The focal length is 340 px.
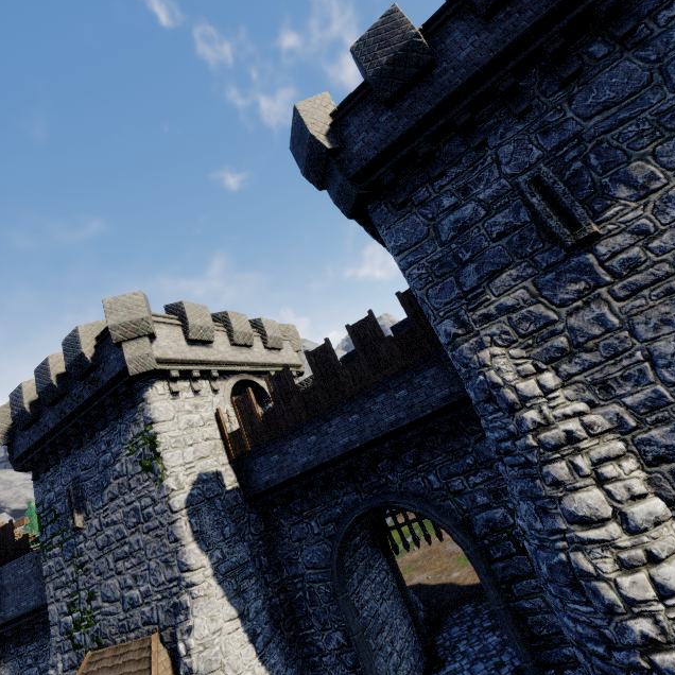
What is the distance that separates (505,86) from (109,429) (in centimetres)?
1668

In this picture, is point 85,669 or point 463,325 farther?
point 85,669

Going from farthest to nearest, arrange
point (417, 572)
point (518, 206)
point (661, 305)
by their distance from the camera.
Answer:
point (417, 572)
point (518, 206)
point (661, 305)

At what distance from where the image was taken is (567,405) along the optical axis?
635 centimetres

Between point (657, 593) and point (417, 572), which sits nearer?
point (657, 593)

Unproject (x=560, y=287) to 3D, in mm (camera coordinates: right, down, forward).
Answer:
(4394, -994, 6672)

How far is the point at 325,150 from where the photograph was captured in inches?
343

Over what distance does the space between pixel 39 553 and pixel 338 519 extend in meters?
16.7

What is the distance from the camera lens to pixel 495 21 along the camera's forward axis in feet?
23.9

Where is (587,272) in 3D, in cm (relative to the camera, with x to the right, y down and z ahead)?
(478, -125, 649)

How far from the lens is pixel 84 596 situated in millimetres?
13240

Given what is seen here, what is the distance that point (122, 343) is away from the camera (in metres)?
12.5

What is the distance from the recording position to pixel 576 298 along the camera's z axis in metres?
6.53

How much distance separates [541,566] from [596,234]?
249 inches

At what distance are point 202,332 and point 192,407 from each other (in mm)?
3287

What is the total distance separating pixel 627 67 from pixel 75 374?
18.7 m

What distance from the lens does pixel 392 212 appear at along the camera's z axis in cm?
855

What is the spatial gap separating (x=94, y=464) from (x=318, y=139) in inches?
579

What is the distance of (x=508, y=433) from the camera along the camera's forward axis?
6.72 meters

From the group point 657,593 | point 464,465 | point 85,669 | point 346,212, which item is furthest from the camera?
point 85,669

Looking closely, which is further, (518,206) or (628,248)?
(518,206)

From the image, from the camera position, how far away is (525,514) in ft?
21.5

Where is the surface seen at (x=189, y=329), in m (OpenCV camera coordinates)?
(-6.30, -0.34, 14.45)
